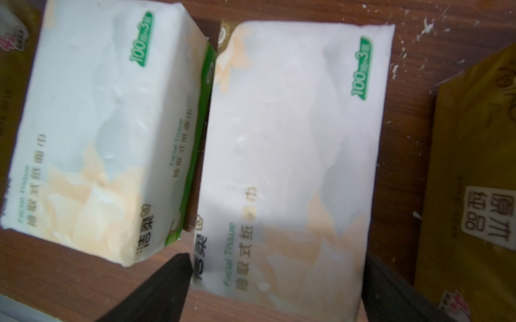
Prompt: Compute the left/right, up/down and forward/back components of the move to the white tissue box at 108,138, in the hand frame. No need to be exact.
Response: left by 9 cm, then up by 6 cm, then forward by 3 cm

